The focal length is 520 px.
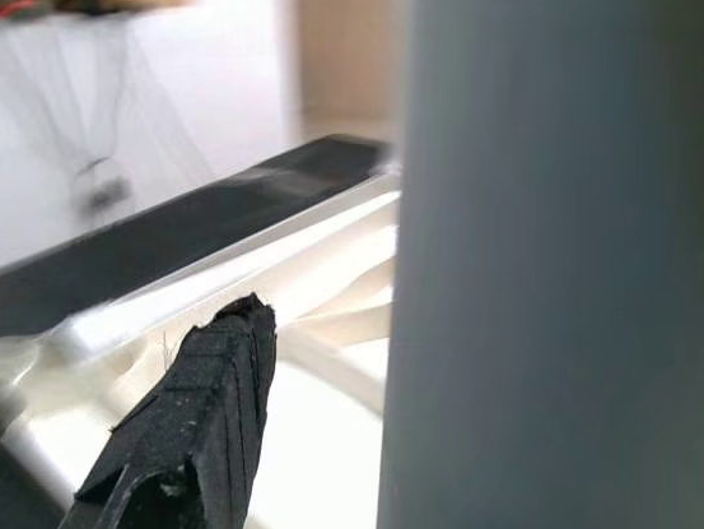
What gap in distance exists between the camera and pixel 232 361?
81 millimetres

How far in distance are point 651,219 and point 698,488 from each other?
0.03 metres

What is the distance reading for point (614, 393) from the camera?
0.06 meters

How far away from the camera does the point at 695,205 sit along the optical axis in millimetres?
54

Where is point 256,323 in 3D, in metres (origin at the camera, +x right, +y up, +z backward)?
(-0.018, -0.011, -0.097)

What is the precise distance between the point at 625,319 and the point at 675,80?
0.086ft

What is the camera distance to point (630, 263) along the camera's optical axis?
0.06m

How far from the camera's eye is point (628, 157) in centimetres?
5.7

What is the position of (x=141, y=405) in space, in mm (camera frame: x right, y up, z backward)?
(-31, -21, -77)

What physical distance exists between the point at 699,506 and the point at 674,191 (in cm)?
3.6

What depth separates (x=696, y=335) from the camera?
0.185 feet

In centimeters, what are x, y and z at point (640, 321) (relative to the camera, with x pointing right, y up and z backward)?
(3.2, -0.6, -5.8)

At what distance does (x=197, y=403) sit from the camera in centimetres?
7.2

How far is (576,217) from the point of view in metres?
0.06

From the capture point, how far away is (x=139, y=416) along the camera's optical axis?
74mm
